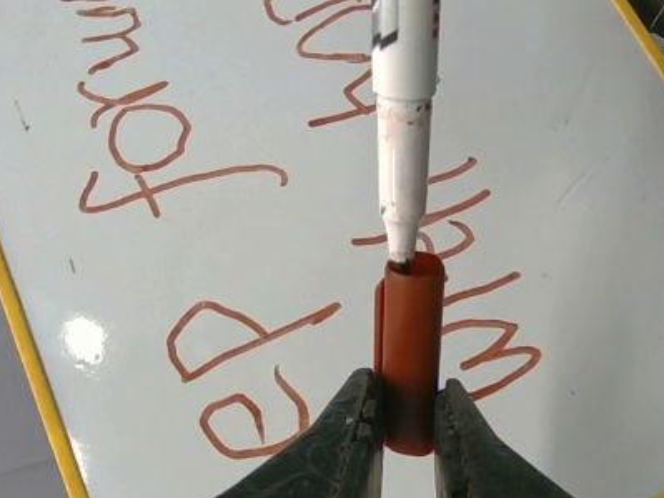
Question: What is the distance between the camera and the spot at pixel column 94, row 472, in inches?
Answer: Approximately 10 in.

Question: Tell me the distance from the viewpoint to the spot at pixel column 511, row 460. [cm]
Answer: 9 cm from the camera.

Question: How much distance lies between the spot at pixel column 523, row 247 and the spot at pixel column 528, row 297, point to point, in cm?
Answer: Around 2 cm, point to point.

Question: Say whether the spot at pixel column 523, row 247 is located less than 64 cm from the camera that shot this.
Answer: yes

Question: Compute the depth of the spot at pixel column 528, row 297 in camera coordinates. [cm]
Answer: Maybe 26 cm.

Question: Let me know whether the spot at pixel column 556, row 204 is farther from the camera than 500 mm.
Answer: no

